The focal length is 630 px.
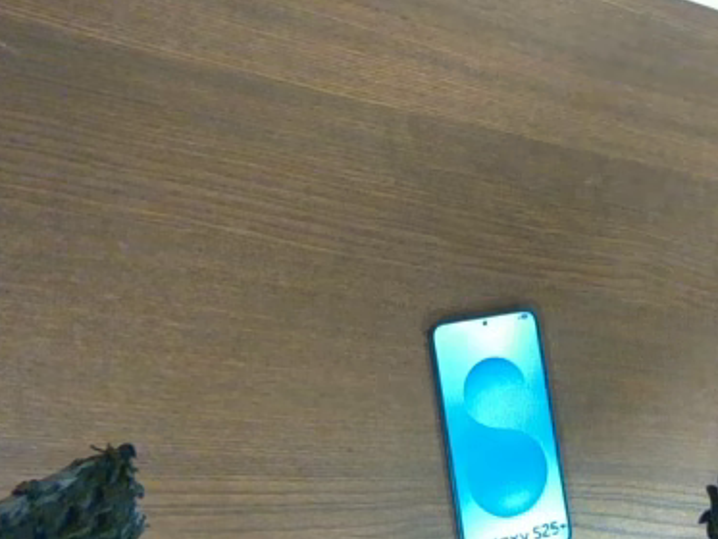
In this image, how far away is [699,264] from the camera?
449 mm

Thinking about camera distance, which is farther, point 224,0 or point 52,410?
point 224,0

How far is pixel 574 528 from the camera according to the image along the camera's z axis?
405mm

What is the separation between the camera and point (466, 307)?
1.347 feet

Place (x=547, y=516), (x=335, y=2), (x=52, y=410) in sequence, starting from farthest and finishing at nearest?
(x=335, y=2), (x=547, y=516), (x=52, y=410)

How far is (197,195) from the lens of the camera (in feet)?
1.28

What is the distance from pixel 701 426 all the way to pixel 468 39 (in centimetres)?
32.9

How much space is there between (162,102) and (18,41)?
0.272ft

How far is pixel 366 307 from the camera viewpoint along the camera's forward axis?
1.309 ft

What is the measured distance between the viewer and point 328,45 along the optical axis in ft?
1.37

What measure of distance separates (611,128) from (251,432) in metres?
0.33

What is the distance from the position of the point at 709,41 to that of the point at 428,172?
27.4 cm

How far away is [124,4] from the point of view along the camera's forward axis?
1.299 feet

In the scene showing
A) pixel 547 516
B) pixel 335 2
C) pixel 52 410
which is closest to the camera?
pixel 52 410

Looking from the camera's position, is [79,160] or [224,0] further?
[224,0]

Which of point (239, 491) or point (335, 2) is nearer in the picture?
point (239, 491)

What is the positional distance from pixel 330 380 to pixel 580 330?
177 mm

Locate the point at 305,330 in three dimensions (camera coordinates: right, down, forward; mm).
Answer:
(-32, 37, 391)

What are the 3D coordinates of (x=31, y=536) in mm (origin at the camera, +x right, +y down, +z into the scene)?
(-39, 32, 79)

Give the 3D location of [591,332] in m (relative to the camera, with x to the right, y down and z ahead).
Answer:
(0.165, 0.044, 0.425)

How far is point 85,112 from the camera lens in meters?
0.38

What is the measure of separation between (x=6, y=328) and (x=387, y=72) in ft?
0.89

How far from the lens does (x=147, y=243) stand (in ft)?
1.25
